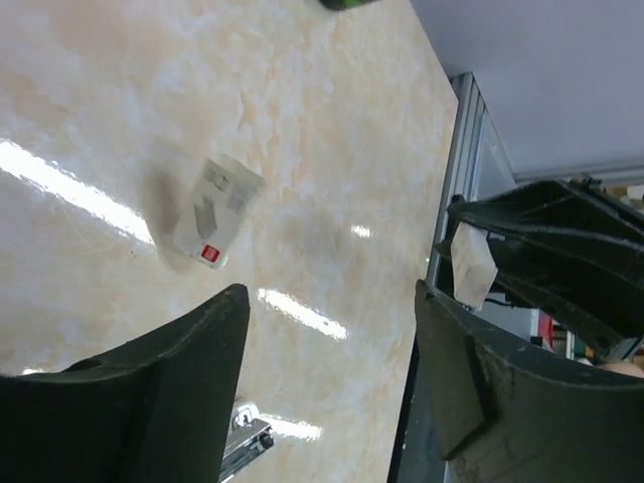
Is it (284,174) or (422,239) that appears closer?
(284,174)

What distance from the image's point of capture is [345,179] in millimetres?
349

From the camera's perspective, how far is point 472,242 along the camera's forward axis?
0.771 ft

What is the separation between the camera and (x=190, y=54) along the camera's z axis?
22.9cm

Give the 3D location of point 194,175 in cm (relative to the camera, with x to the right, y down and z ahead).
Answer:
(-7.8, -3.9, 23.0)

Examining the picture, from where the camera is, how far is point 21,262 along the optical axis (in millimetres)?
164

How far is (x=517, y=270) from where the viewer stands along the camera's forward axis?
0.843 ft

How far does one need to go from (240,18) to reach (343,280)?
0.696ft

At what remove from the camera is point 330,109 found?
0.334m

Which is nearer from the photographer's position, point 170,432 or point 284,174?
point 170,432

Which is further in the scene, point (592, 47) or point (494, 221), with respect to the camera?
point (592, 47)

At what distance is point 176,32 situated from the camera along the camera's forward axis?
0.223 metres

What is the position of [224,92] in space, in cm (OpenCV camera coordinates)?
(-6.5, -9.5, 24.8)

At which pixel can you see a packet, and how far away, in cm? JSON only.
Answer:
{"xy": [216, 210], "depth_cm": 20.1}

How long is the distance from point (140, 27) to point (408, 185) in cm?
30.8

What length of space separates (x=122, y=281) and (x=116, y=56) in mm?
113

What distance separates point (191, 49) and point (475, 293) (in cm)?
21.7

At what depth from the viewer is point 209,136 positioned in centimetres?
23.9
